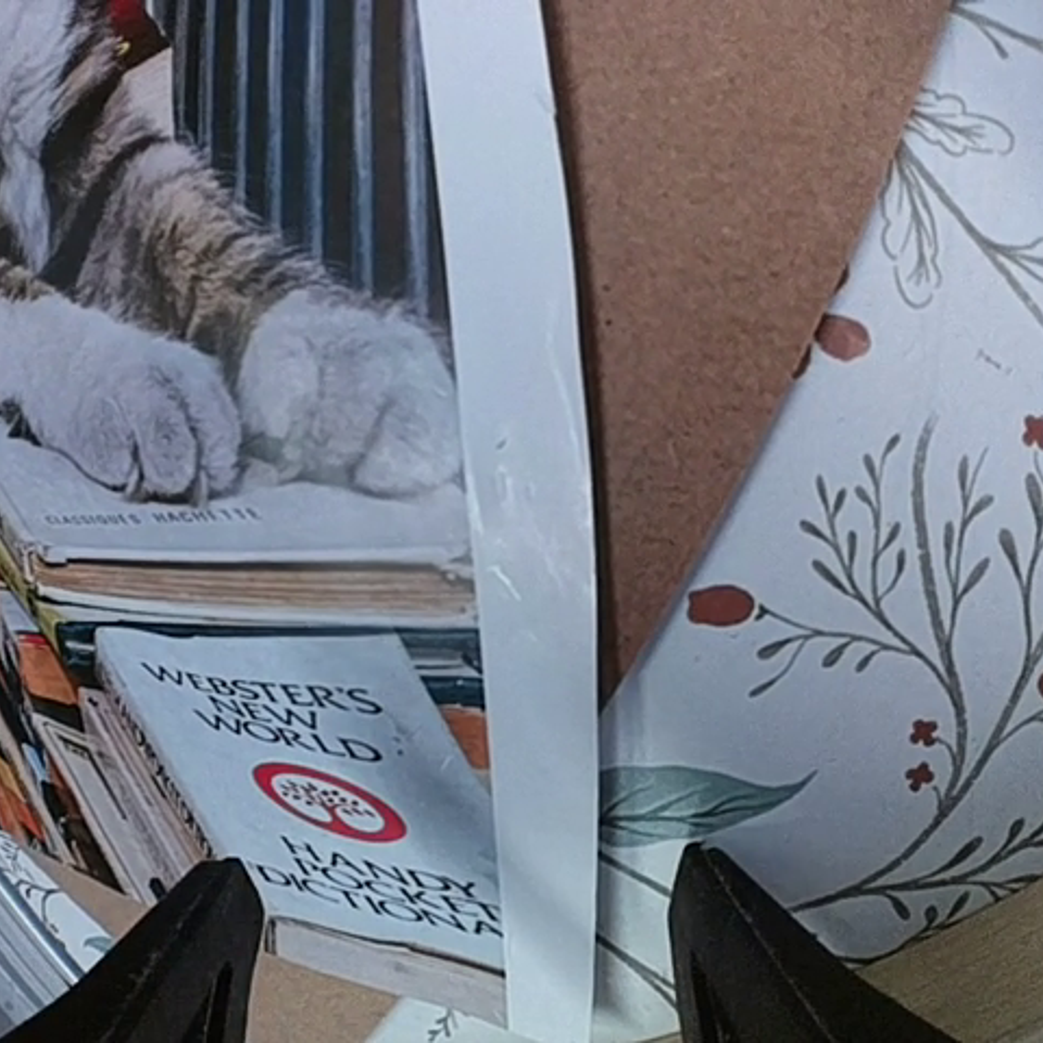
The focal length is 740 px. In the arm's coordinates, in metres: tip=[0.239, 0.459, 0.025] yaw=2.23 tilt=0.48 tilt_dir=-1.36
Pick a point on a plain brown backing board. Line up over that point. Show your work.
Plain brown backing board: pixel (733, 129)
Where the gripper would land: (490, 851)
Offset right in the picture ≈ 0.029 m
Offset up in the picture ≈ 0.098 m
Picture right, in the arm's axes = (cos(yaw), sin(yaw)) = (cos(2.23), sin(2.23)) = (-0.612, 0.790)
Picture up, in the arm's axes = (-sin(yaw), cos(yaw)) = (-0.790, -0.612)
Move = offset right * picture right + offset up * picture up = 0.029 * (-0.612, 0.790) + 0.098 * (-0.790, -0.612) = (-0.095, -0.037) m
Target = tip + move = (0.239, 0.459) + (-0.095, -0.037) = (0.144, 0.422) m
Distance to move = sqrt((-0.095)^2 + (-0.037)^2) = 0.102 m
Already lined up (within 0.02 m)? 0.102 >= 0.02, so no
